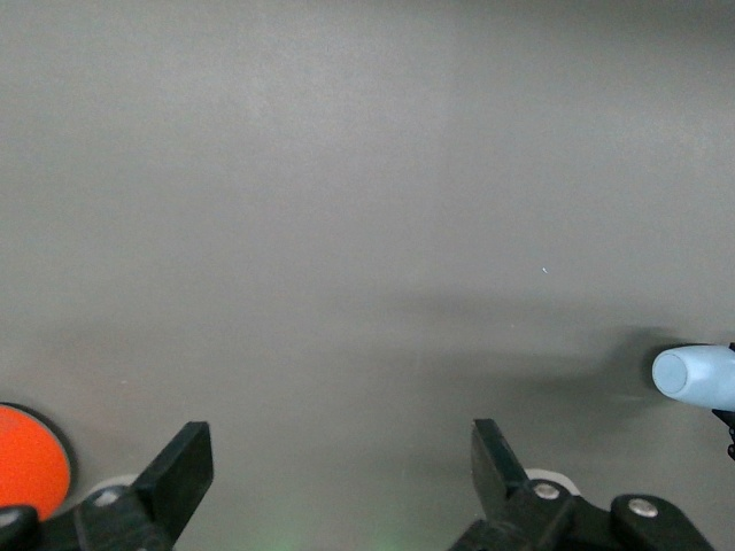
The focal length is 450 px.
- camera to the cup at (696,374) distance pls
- 0.482 meters.
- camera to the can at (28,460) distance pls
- 0.564 meters.
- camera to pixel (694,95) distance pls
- 0.482 meters.
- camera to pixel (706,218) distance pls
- 0.511 meters.
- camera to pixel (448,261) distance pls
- 0.528 meters.
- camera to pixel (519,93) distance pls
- 0.486 meters.
